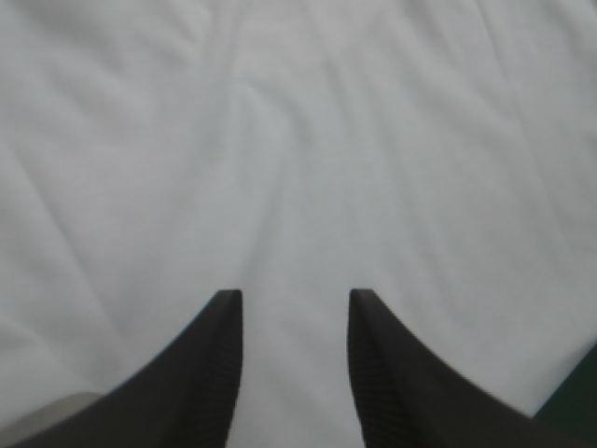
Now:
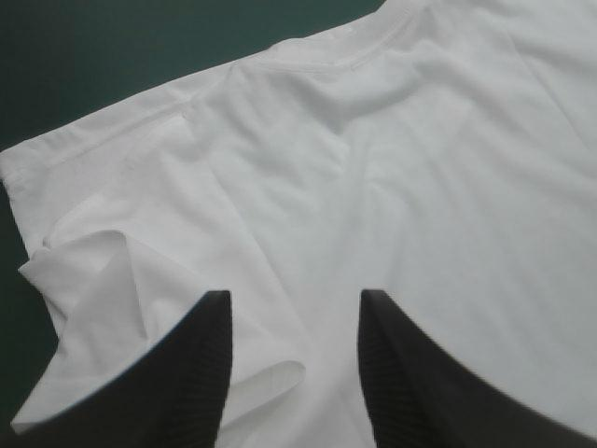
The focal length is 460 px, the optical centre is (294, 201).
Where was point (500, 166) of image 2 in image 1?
[412, 83]
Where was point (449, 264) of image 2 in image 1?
[338, 212]
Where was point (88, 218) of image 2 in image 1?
out of view
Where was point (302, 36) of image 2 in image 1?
out of view
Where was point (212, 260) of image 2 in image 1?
out of view
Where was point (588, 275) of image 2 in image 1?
[488, 232]
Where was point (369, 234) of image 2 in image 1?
[233, 162]
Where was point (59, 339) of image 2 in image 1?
out of view
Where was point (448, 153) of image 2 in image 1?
[352, 54]
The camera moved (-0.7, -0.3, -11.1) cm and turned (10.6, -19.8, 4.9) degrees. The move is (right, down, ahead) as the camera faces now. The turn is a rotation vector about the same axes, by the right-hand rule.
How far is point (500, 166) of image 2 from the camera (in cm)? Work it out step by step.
Match in image 1: (412, 83)
Lens distortion: small
Without the rotation = (412, 83) rotated by (-10.6, 19.8, -4.9) degrees = (589, 141)
Disparity in x = 589 − 500 = 89 px
Pixels from centre = 589 − 294 = 295 px
Depth = (focal length × move right − pixels from centre × move ahead) / disparity = (460 × (-0.7) − 295 × (-11.1)) / 89 = (-322 − (-3274.5)) / 89 = 2952.5 / 89 = 33.2 cm
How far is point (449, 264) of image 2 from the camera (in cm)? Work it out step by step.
Match in image 1: (338, 212)
Lens distortion: small
Without the rotation = (338, 212) rotated by (-10.6, 19.8, -4.9) degrees = (519, 293)
Disparity in x = 519 − 449 = 70 px
Pixels from centre = 519 − 294 = 225 px
Depth = (focal length × move right − pixels from centre × move ahead) / disparity = (460 × (-0.7) − 225 × (-11.1)) / 70 = (-322 − (-2497.5)) / 70 = 2175.5 / 70 = 31.1 cm
